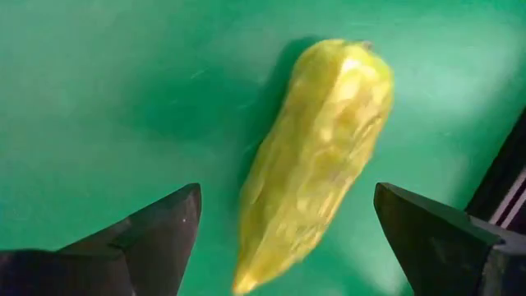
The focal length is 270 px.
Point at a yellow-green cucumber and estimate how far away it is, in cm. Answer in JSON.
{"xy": [315, 156], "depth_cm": 11.4}
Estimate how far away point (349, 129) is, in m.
0.11
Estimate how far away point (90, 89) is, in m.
0.12
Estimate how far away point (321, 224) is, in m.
0.14
